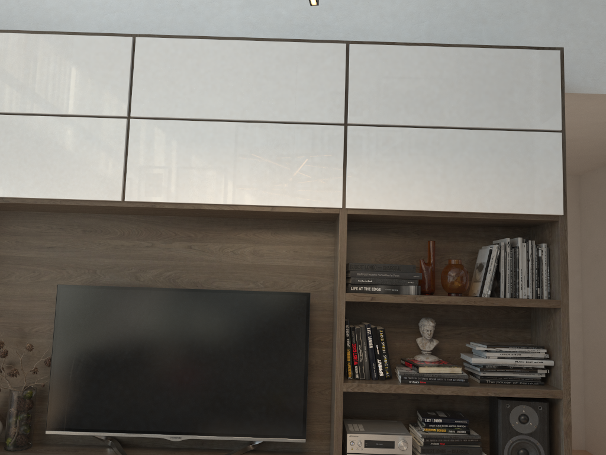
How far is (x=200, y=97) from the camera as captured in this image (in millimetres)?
2424

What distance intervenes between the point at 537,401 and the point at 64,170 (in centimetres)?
237

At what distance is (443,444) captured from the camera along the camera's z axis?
7.69 feet

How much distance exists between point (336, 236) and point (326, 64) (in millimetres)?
811

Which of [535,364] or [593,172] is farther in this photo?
[593,172]

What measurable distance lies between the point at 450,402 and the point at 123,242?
6.02 ft

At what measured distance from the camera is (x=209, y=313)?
8.25ft

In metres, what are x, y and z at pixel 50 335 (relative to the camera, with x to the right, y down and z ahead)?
(-1.27, 0.54, 2.64)

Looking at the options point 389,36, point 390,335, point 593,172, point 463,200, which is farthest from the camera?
point 593,172

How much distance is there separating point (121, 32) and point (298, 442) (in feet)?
7.62

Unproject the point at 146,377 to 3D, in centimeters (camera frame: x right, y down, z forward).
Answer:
(-74, 71, 248)

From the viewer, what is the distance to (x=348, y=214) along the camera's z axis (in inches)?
95.2

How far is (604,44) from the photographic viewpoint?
281 cm

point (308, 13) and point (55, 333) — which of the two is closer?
point (55, 333)

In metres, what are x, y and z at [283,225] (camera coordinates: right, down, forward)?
(-0.10, -0.01, 2.70)

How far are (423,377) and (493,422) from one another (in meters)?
0.46

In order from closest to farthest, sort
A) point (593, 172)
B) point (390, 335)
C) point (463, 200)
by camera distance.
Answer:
point (463, 200) → point (390, 335) → point (593, 172)

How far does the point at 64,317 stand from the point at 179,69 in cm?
130

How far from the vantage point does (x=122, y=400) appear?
2.47m

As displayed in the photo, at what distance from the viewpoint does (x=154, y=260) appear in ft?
8.78

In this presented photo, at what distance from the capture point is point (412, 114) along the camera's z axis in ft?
7.93

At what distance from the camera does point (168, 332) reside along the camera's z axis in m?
2.51

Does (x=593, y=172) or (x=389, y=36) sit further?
(x=593, y=172)
